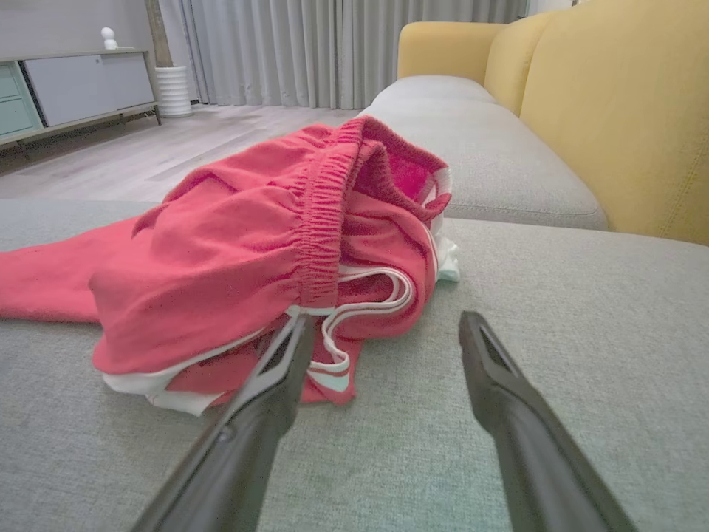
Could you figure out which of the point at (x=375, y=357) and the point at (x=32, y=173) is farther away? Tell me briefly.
The point at (x=32, y=173) is more distant.
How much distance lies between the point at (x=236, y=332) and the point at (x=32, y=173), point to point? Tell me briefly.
Around 237.0 cm, point to point.
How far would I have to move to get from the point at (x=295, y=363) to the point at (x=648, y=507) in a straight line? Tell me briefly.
It comes to 16.6 cm.
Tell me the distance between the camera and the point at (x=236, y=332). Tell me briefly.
15.5 cm, roughly.
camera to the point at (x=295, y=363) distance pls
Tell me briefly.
It's 9.2 cm away.
